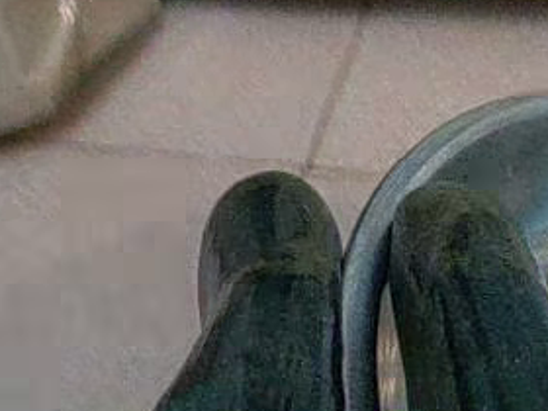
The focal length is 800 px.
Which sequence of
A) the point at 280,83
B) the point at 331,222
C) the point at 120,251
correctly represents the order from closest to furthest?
1. the point at 331,222
2. the point at 120,251
3. the point at 280,83

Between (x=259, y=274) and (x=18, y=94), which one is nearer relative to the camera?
(x=259, y=274)

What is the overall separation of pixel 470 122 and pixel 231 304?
73 mm

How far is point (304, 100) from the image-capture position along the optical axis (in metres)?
0.266

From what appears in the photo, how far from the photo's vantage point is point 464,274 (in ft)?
0.252

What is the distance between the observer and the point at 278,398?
64 millimetres

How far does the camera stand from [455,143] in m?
0.128

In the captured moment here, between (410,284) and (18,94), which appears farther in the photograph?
(18,94)

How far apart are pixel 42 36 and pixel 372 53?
119 millimetres

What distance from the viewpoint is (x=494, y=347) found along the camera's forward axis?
6.7 centimetres

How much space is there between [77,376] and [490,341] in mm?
132

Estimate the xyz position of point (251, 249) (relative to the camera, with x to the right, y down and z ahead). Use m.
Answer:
(-0.002, 0.005, 0.089)

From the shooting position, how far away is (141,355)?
0.606ft

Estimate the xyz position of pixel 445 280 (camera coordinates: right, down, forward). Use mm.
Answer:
(17, 7, 78)

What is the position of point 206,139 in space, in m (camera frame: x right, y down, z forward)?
(-0.021, -0.021, 0.251)

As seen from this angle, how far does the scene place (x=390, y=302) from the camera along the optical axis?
99 millimetres

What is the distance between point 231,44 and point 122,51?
0.134ft

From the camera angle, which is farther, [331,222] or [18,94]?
[18,94]

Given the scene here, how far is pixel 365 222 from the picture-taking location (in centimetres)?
10.8

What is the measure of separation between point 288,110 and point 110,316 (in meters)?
0.099

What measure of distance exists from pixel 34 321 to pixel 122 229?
0.037 m

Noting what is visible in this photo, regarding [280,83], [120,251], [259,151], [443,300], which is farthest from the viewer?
[280,83]

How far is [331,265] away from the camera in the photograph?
0.083 meters
